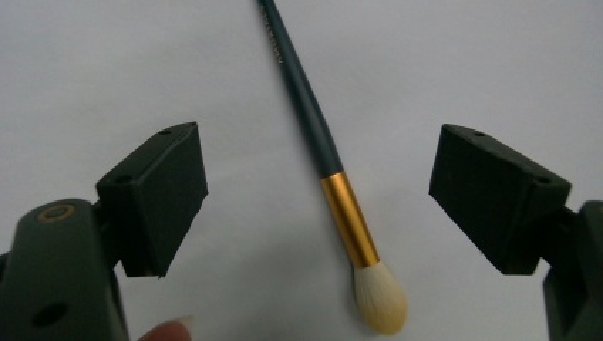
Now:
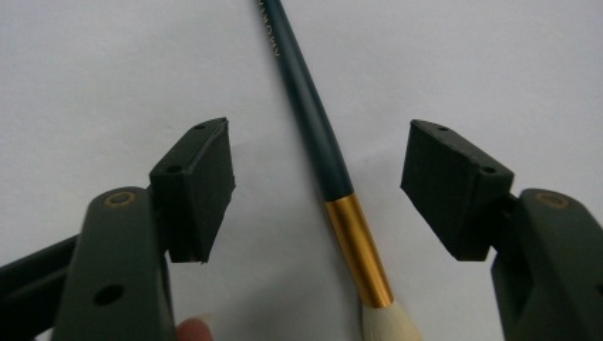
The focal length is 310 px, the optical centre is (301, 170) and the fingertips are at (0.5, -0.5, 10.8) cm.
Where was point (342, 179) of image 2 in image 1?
[334, 160]
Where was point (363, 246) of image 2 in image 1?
[353, 216]
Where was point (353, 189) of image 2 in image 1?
[343, 170]
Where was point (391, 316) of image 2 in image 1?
[378, 272]
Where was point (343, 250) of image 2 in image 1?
[336, 219]
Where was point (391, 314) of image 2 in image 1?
[378, 271]
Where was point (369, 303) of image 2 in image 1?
[359, 264]
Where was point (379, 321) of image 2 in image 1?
[367, 278]
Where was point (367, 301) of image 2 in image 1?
[358, 263]
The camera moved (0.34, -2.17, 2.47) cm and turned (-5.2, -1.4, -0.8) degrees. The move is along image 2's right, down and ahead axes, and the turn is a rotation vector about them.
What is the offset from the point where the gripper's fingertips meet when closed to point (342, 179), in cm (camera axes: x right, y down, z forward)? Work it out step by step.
Match in image 1: (334, 160)
Lens distortion: small
Corrected for the turn = (334, 160) rotated by (5.2, 1.4, 0.8) degrees = (342, 132)
Parallax in y = 132 - 179 = -47 px
Pixels from centre = 132 - 170 = -38 px
Depth = (focal length · move down - pixels from centre · move ahead) / parallax = (310 · (-2.17) - (-38) · 2.47) / (-47) = (-672.7 - (-93.86)) / (-47) = -578.84 / (-47) = 12.3 cm
Right of the camera = (x - centre x) · depth / focal length = (342 - 301) · 12.3 / 310 = 1.6 cm
Down from the camera = (y - centre y) · depth / focal length = (179 - 170) · 12.3 / 310 = 0.4 cm
From the fingertips = (right, down, depth) - fingertips = (1.6, 0.4, 12.3) - (0.5, -0.5, 10.8) = (1.1, 0.9, 1.5) cm
Is that point where the fingertips would close? maybe
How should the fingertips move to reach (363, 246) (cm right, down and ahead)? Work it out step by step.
Match in image 1: (353, 216)
Lens distortion: small
Corrected for the turn = (353, 216) rotated by (5.2, 1.4, 0.8) degrees = (360, 188)
Parallax in y = 188 - 246 = -58 px
Pixels from centre = 188 - 170 = 18 px
Depth = (focal length · move down - pixels from centre · move ahead) / parallax = (310 · (-2.17) - 18 · 2.47) / (-58) = (-672.7 - 44.46) / (-58) = -717.16 / (-58) = 12.4 cm
Right of the camera = (x - centre x) · depth / focal length = (363 - 301) · 12.4 / 310 = 2.5 cm
Down from the camera = (y - centre y) · depth / focal length = (246 - 170) · 12.4 / 310 = 3.0 cm
From the fingertips = (right, down, depth) - fingertips = (2.5, 3.0, 12.4) - (0.5, -0.5, 10.8) = (2.0, 3.5, 1.6) cm
Is that point where the fingertips would close? no
